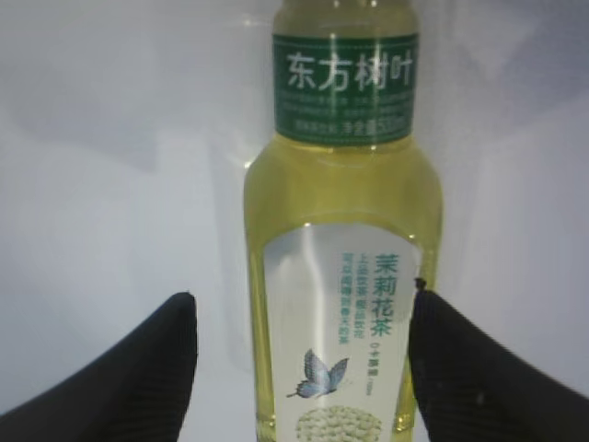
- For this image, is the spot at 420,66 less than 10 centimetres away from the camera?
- no
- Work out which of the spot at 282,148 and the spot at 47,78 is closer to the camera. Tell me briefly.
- The spot at 282,148, it seems.
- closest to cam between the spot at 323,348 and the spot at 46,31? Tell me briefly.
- I'd say the spot at 323,348.
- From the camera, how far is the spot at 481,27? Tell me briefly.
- I'd say 15.3 centimetres.
